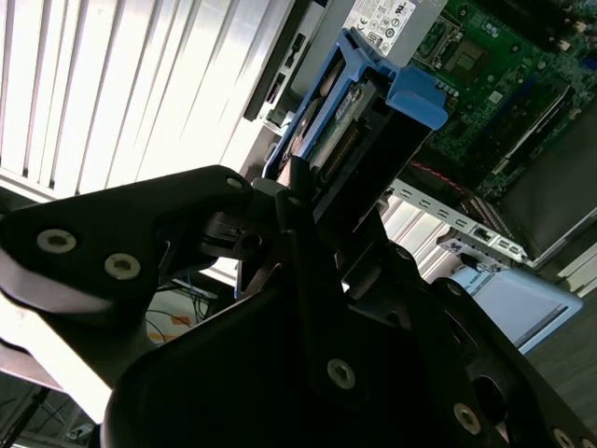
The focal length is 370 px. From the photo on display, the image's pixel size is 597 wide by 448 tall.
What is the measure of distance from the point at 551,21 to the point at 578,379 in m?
2.444

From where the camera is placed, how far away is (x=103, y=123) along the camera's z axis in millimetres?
510

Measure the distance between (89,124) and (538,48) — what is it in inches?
22.61

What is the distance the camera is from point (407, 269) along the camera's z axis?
0.383 feet

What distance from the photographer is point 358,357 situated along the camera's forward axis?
71 millimetres

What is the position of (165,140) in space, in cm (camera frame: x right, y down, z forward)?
(-18.6, -11.5, 51.8)

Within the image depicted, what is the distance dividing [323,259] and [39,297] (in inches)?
2.35

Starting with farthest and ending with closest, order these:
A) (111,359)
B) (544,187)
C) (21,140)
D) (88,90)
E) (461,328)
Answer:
1. (21,140)
2. (88,90)
3. (544,187)
4. (461,328)
5. (111,359)

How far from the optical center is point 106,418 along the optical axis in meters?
0.053

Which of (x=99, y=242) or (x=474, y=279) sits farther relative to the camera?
(x=474, y=279)

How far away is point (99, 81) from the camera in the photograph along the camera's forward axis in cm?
47.9

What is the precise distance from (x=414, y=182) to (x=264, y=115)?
15.3cm

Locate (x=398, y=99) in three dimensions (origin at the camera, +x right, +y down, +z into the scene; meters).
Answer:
(0.030, -0.037, 0.110)

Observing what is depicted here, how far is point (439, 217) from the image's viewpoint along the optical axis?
0.358 meters

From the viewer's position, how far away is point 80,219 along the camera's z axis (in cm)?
7.5

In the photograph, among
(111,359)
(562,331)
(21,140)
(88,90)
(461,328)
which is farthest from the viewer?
(562,331)

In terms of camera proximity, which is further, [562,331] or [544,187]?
[562,331]

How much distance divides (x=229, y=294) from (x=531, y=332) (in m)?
1.118

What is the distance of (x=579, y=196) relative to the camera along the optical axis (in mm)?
382

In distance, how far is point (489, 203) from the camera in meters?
0.503

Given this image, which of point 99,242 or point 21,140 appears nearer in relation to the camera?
point 99,242

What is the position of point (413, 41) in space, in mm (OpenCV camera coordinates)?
(92, -143, 291)

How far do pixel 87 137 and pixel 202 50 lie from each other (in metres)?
0.218
